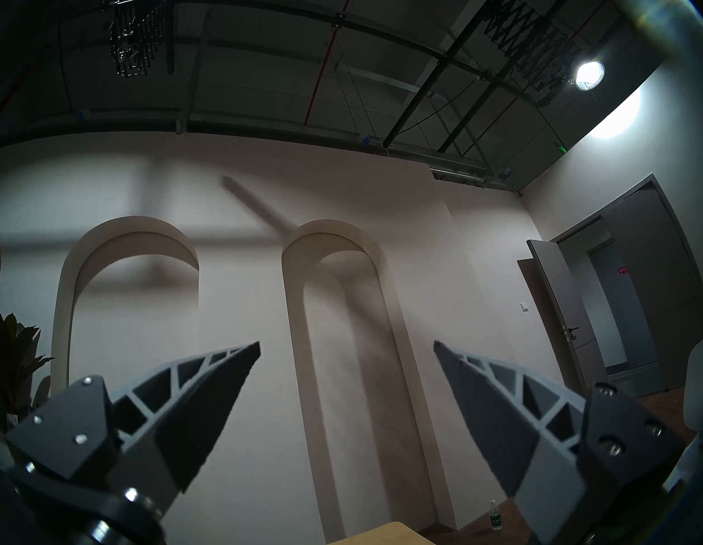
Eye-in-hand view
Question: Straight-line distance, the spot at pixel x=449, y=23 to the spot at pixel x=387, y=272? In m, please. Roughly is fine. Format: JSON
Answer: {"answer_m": 3.4}

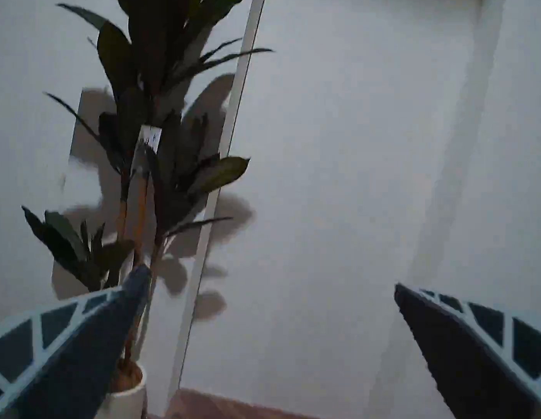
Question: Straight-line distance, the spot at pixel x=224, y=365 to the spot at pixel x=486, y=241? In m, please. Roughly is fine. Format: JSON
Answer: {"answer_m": 1.1}

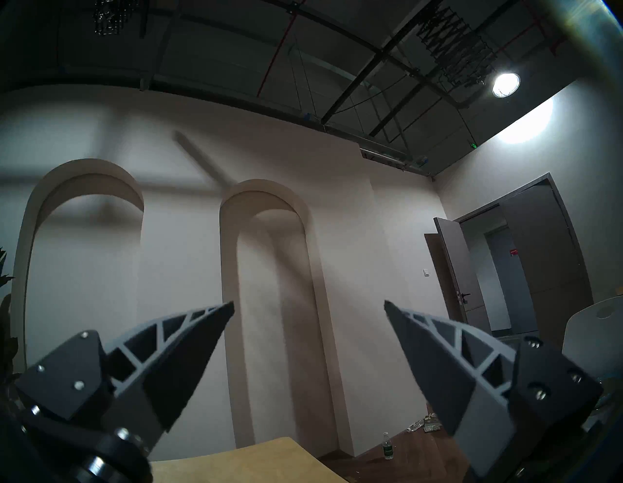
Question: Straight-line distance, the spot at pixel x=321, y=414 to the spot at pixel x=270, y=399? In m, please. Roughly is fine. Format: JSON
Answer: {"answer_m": 0.4}

